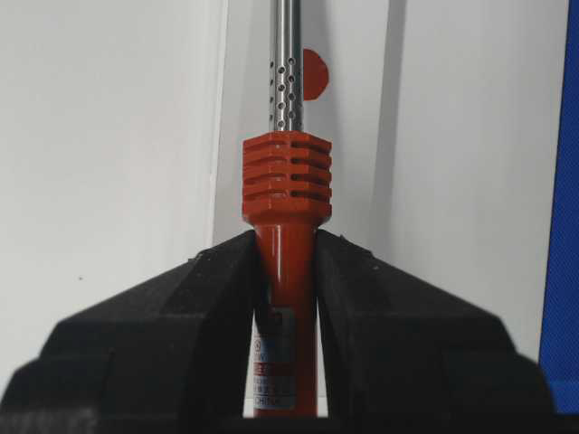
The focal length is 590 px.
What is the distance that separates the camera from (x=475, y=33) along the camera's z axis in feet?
0.747

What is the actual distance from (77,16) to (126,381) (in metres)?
0.165

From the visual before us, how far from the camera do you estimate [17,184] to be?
0.197 metres

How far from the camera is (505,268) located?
0.236 metres

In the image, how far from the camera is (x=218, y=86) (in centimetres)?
20.6

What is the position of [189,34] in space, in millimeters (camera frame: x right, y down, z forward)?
(-34, -67, 205)

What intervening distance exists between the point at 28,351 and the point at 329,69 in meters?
0.142

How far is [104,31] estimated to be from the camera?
200 mm

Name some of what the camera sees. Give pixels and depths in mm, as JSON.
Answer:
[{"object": "soldering iron", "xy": [285, 193], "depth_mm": 148}]

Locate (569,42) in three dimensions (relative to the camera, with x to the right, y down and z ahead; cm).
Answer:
(11.5, -7.4, 23.8)

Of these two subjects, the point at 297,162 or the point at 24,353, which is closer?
the point at 297,162

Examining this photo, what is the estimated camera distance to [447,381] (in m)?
0.071

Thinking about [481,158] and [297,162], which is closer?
[297,162]

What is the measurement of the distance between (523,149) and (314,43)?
9.7 cm

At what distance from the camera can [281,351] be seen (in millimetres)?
146

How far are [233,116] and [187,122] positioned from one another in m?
0.019

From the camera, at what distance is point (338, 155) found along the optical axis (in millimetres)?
206

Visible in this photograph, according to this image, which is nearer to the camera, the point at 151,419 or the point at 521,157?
the point at 151,419
